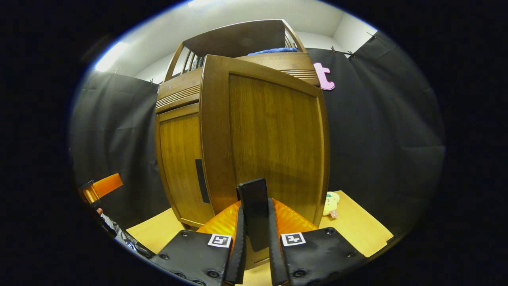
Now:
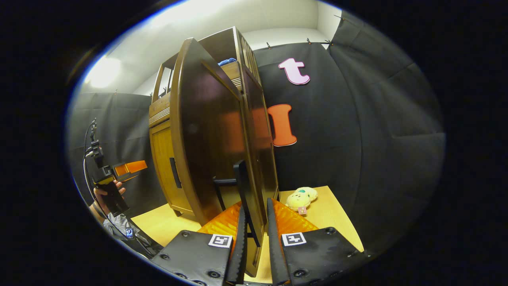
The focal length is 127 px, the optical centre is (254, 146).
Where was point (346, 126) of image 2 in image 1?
[362, 135]
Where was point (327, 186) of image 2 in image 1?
[341, 191]
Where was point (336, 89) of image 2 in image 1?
[357, 99]
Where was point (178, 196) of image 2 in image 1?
[195, 208]
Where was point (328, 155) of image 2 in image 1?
[346, 161]
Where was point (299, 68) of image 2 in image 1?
[325, 74]
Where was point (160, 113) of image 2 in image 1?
[180, 94]
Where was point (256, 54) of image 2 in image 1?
hidden
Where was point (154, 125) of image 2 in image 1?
[168, 110]
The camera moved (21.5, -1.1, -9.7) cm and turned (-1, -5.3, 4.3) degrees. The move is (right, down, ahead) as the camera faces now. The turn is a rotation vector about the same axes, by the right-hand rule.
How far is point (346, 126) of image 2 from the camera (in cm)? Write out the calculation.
In image 1: (362, 135)
Lens distortion: too large to triangulate
Estimated depth ≈ 69.4 cm
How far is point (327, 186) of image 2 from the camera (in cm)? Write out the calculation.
In image 1: (341, 191)
Lens distortion: too large to triangulate
Estimated depth ≈ 75.3 cm
